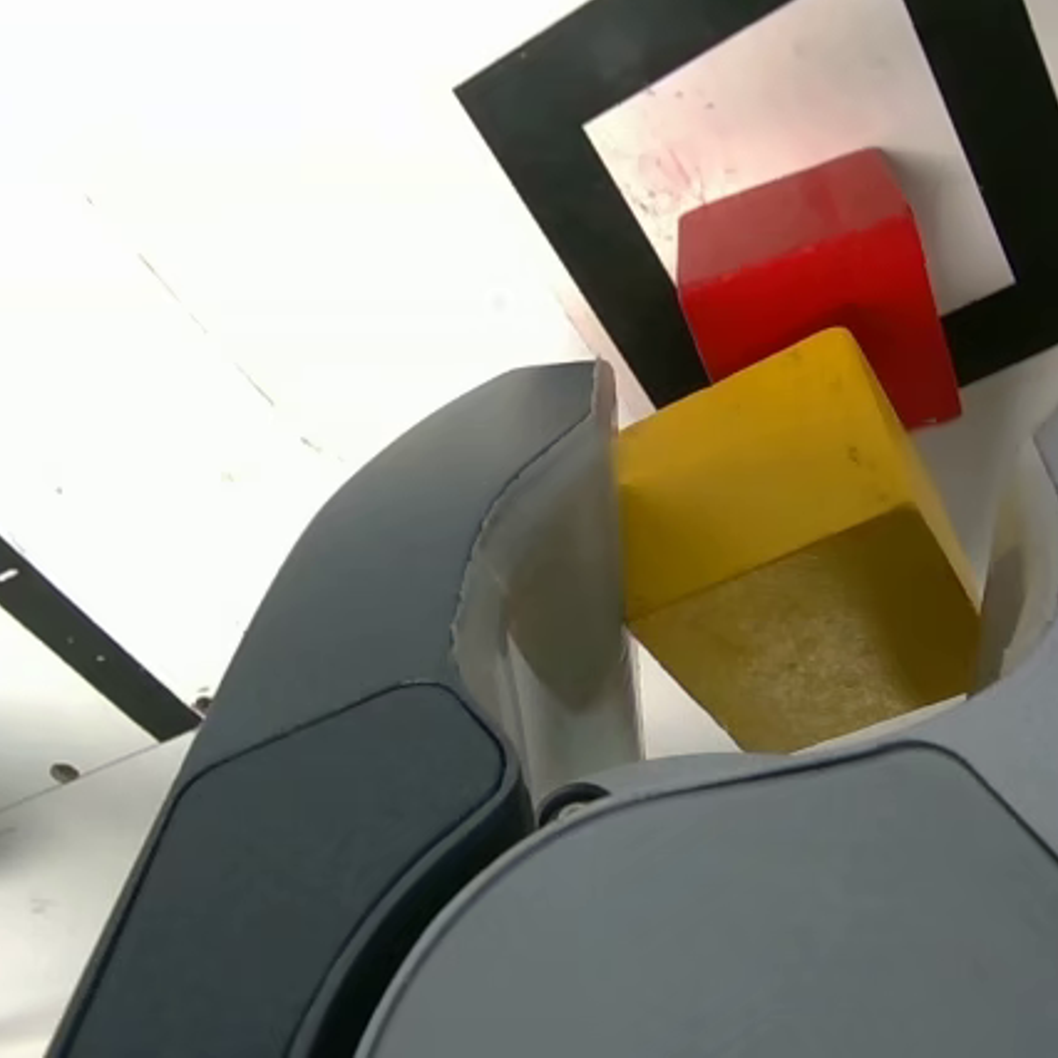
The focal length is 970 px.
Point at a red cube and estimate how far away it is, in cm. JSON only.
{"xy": [808, 252], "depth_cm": 15.8}
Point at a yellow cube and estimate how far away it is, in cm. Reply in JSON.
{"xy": [793, 649], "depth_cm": 12.6}
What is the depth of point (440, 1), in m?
0.177
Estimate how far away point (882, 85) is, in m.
0.180
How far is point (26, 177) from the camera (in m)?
0.201
